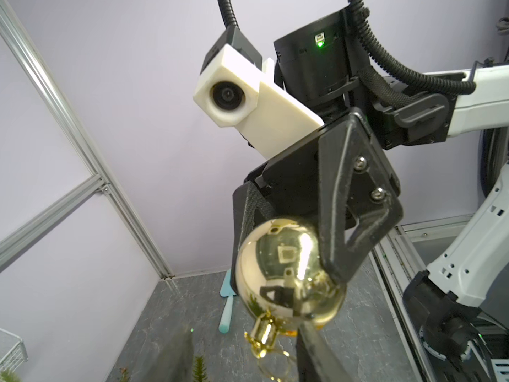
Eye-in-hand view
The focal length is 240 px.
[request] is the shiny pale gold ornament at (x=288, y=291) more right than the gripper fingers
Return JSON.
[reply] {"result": true}
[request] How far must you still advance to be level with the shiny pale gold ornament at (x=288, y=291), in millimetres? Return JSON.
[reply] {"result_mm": 11}
